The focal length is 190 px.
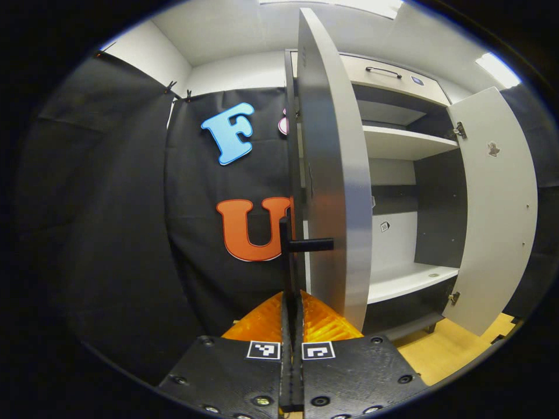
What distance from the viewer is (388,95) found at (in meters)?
0.347

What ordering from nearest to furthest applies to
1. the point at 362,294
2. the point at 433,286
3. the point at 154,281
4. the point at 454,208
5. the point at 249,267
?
1. the point at 362,294
2. the point at 454,208
3. the point at 433,286
4. the point at 154,281
5. the point at 249,267

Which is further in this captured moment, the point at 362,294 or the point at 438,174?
the point at 438,174

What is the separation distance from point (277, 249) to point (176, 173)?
0.591 m

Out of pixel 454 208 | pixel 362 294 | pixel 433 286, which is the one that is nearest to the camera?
pixel 362 294

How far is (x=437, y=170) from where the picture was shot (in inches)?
17.67

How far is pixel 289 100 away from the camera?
0.303 meters

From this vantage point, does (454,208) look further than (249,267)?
No

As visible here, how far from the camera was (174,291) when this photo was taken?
0.643 m

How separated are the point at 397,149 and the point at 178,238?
0.914m

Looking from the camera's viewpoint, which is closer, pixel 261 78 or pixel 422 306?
pixel 422 306

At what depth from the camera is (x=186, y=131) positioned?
29.78 inches

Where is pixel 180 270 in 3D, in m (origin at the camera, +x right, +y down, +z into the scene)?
(-0.454, 0.308, 0.715)

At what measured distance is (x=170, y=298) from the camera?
611 millimetres

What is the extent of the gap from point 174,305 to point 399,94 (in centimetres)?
116.7

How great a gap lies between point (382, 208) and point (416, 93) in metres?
0.462

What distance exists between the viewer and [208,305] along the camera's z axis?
74.7 centimetres

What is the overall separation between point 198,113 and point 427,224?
1.169 meters

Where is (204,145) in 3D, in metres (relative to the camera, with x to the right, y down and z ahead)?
(-0.354, -0.335, 0.775)

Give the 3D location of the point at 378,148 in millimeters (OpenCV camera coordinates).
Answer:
(277, -200, 452)

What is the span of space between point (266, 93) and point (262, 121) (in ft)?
0.714

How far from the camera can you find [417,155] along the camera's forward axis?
0.481 m

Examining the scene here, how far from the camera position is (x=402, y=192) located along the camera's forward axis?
0.589m
